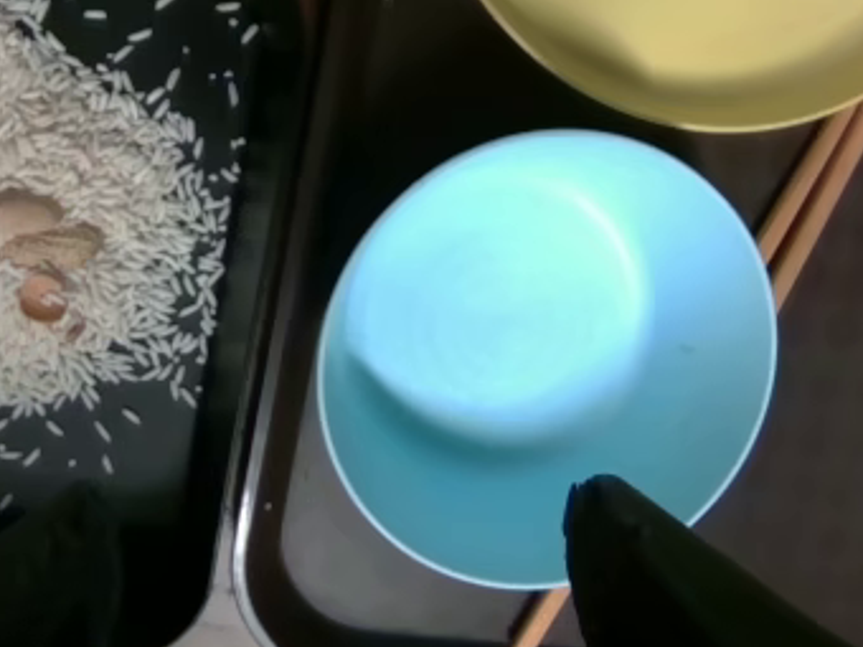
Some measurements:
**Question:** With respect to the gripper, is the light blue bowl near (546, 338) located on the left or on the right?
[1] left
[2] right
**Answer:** 2

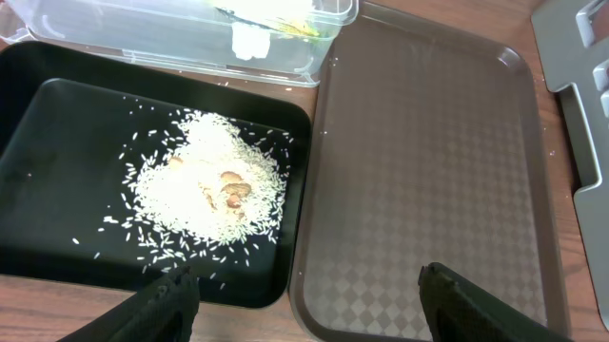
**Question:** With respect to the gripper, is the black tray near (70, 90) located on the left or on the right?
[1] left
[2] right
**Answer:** 1

